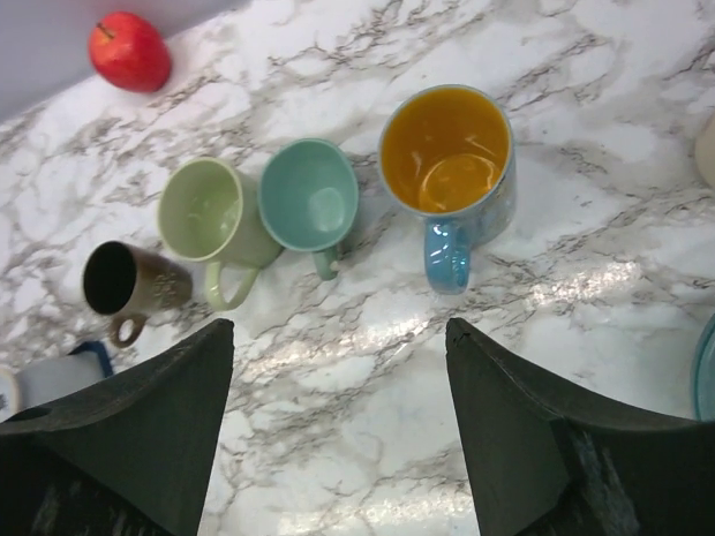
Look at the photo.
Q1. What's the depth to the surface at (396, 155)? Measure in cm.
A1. 31.5 centimetres

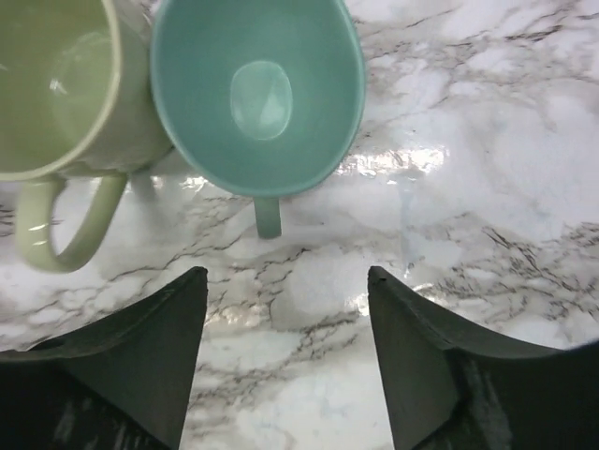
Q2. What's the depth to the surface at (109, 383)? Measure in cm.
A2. 7.1 centimetres

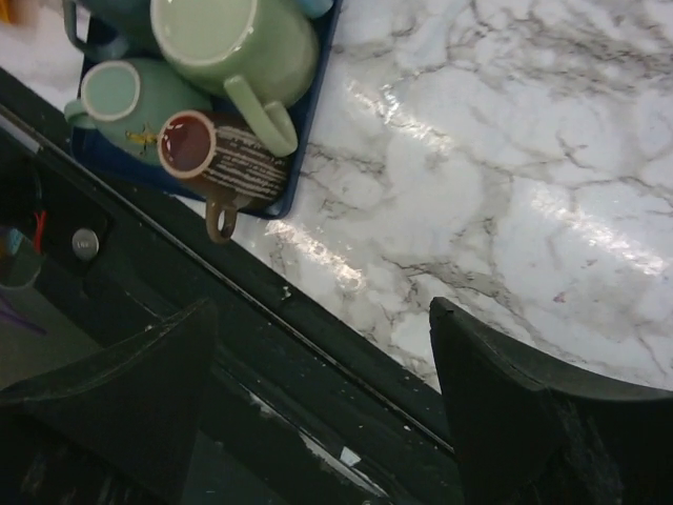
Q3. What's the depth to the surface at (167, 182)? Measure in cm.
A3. 35.2 centimetres

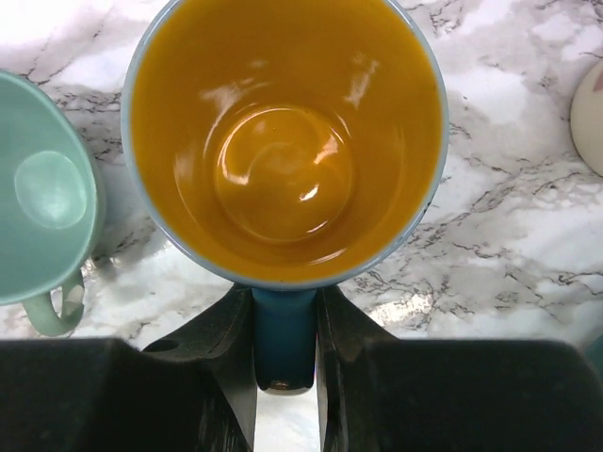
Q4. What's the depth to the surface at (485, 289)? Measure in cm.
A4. 21.9 centimetres

